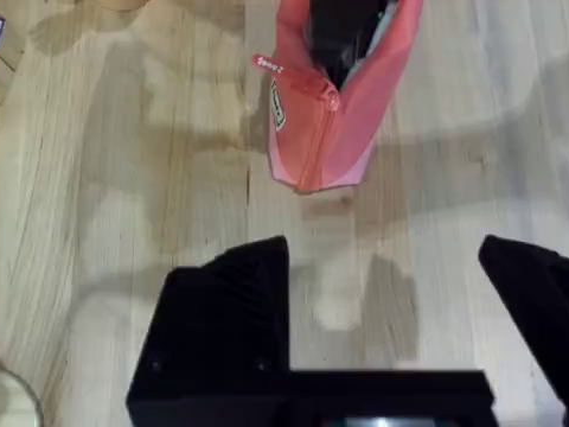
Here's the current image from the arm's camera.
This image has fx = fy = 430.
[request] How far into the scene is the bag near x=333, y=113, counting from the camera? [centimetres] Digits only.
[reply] 28.9
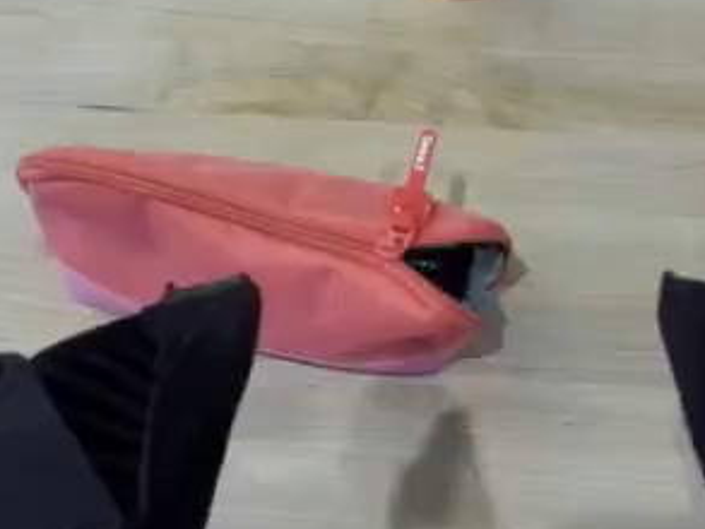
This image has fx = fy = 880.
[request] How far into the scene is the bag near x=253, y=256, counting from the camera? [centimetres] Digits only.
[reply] 39.5
